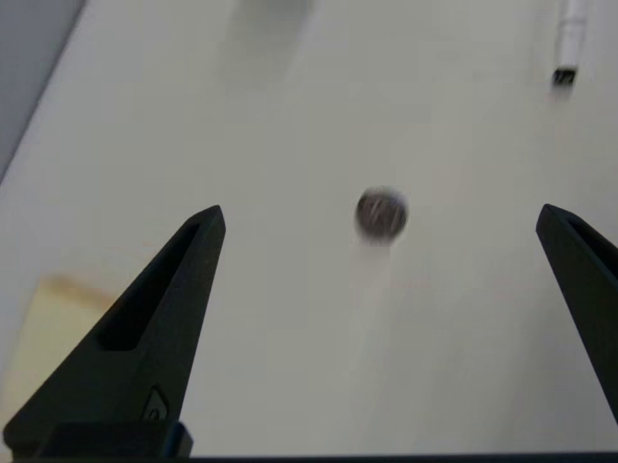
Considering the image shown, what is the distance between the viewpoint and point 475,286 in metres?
0.251

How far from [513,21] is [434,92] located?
7.2 cm

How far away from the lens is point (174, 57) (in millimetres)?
384

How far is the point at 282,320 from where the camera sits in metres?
0.296

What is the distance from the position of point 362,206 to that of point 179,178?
0.169 metres

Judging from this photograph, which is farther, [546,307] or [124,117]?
[124,117]

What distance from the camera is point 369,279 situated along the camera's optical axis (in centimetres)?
27.8

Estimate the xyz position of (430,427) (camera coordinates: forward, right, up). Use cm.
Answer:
(24.5, 7.5, -12.1)

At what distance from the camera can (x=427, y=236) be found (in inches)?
10.57

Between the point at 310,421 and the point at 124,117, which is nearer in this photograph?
the point at 310,421

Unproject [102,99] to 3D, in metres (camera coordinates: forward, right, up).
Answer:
(0.406, -0.189, 0.122)

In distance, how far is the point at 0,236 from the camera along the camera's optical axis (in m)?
0.419

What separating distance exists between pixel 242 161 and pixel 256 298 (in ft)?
0.354

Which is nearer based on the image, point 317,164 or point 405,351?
point 405,351

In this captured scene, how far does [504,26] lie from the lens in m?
0.275

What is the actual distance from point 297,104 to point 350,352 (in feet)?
0.625

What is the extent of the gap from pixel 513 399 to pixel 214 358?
204 millimetres

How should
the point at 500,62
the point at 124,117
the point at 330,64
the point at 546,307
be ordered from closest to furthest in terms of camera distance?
the point at 546,307 → the point at 500,62 → the point at 330,64 → the point at 124,117

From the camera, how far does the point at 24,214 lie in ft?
1.357

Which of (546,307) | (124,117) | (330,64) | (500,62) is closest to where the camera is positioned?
(546,307)

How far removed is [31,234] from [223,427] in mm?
257

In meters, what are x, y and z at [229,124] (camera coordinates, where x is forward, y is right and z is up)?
(0.347, -0.063, 0.087)

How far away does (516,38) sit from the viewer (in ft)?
0.886
